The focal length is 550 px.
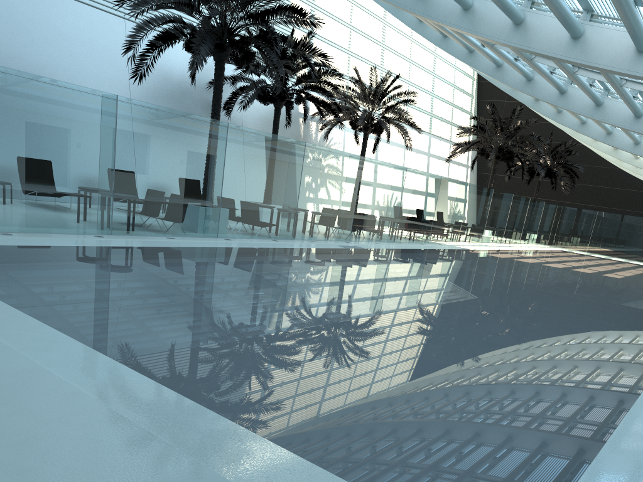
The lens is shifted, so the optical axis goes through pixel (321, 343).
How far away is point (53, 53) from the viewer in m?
15.6

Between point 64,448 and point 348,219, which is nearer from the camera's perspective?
point 64,448

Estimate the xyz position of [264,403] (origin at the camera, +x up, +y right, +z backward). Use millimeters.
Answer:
(-457, -430, -4100)

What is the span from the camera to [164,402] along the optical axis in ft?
12.6

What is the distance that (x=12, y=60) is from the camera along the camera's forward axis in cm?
1474

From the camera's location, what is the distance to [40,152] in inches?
377

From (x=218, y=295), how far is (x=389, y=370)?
10.1 ft

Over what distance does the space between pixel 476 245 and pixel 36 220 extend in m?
20.2

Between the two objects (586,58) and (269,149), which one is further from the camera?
(269,149)

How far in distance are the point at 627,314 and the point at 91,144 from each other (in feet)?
36.8

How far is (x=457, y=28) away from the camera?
9.13 m

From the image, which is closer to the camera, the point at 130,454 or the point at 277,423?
the point at 130,454

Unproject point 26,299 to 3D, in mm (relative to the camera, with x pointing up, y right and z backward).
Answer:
(460, -3152, -5840)

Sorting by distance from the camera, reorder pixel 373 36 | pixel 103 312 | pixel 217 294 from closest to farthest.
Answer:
pixel 103 312 < pixel 217 294 < pixel 373 36

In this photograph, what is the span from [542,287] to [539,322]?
5.42 m

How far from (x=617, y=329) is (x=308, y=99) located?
46.4ft

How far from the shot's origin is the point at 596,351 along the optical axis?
24.9ft

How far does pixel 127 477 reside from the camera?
2.81 meters

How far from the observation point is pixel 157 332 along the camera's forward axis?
5.42 metres

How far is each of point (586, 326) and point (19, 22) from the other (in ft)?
53.1

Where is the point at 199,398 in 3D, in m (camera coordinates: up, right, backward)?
(-0.41, -0.90, -4.01)

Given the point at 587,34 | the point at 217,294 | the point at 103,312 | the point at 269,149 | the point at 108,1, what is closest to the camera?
the point at 103,312

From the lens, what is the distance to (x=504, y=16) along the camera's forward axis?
8.66m
